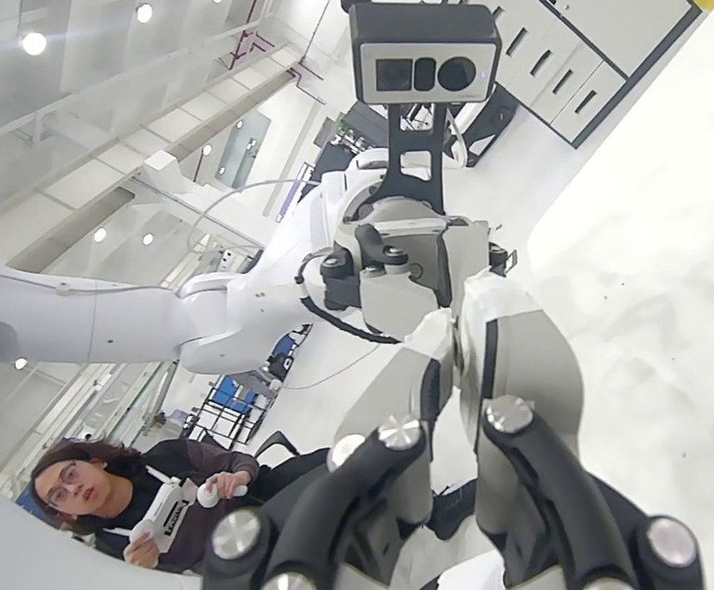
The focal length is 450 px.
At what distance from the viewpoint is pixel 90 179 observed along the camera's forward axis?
4.95 meters

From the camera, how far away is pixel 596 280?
35.1 centimetres

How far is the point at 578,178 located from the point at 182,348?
48.4cm

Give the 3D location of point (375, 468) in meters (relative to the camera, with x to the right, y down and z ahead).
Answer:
(0.003, 0.030, 0.077)

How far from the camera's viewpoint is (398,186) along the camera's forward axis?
273 millimetres

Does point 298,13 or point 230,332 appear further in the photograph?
point 298,13

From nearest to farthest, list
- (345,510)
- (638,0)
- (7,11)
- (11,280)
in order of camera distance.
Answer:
(345,510)
(11,280)
(638,0)
(7,11)

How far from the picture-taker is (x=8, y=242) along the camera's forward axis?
434.0 centimetres

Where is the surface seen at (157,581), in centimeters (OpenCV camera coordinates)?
(-17.9, 25.6, 40.4)

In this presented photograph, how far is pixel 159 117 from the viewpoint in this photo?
569.1 cm

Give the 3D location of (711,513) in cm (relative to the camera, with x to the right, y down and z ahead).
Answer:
(17.2, 10.7, 18.2)

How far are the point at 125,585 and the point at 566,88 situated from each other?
252.1 centimetres

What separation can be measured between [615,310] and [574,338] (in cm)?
4.4

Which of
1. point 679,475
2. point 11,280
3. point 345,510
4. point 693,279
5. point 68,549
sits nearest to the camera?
point 345,510

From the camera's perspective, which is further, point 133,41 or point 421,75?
point 133,41

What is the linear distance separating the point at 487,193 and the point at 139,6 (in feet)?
13.51

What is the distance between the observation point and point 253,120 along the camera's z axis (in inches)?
243.67

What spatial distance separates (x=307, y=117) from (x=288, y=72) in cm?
70.3

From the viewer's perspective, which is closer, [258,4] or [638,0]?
[638,0]

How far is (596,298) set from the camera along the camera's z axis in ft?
1.12

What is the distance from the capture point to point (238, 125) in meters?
6.18

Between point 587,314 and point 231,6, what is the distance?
6.95 meters

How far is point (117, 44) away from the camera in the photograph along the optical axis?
188.46 inches
